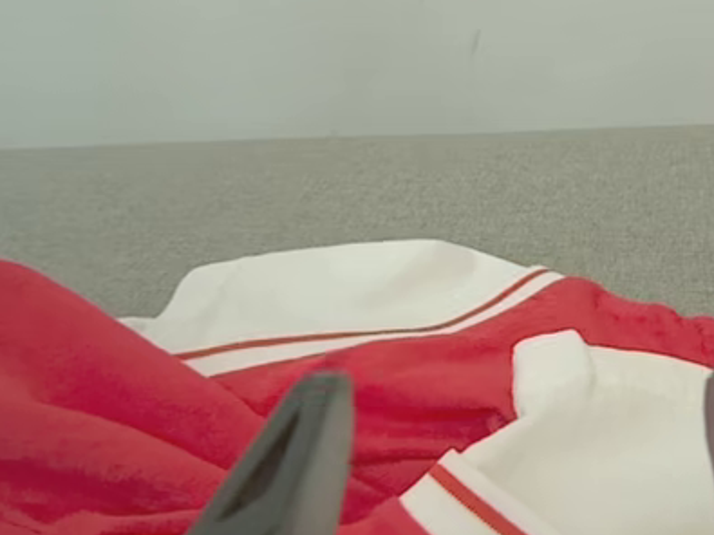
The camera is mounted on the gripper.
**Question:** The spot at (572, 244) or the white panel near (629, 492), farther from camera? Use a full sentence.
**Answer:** Measured from the camera, the farther of the spot at (572, 244) and the white panel near (629, 492) is the spot at (572, 244).

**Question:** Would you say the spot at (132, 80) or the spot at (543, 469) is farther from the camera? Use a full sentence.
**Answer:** Of the pair the spot at (132, 80) and the spot at (543, 469), the one farther out is the spot at (132, 80).

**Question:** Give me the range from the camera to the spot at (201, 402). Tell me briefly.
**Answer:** The spot at (201, 402) is at a depth of 24.8cm.

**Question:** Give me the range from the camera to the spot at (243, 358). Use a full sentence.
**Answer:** The range from the camera to the spot at (243, 358) is 27.1cm.

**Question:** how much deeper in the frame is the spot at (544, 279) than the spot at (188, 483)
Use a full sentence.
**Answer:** Along the optical axis, the spot at (544, 279) is offset behind the spot at (188, 483) by 6.8cm.

